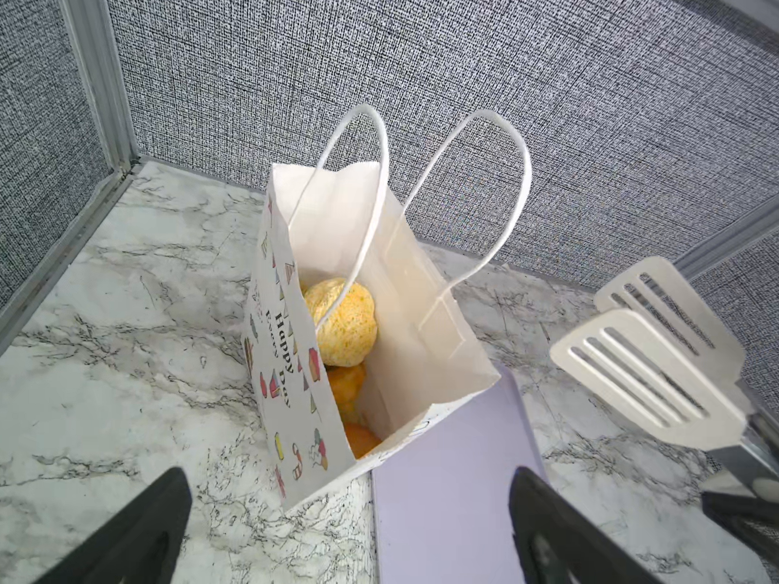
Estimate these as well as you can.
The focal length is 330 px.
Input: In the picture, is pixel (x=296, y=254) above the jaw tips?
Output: Yes.
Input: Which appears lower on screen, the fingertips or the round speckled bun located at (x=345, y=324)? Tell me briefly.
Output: In the image, the fingertips appear lower than the round speckled bun located at (x=345, y=324).
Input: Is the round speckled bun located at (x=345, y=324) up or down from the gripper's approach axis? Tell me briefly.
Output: It's down in the gripper's frame.
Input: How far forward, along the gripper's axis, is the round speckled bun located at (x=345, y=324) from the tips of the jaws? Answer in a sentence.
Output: The remaining forward travel before the fingers are even with the round speckled bun located at (x=345, y=324) is 20.1 centimetres.
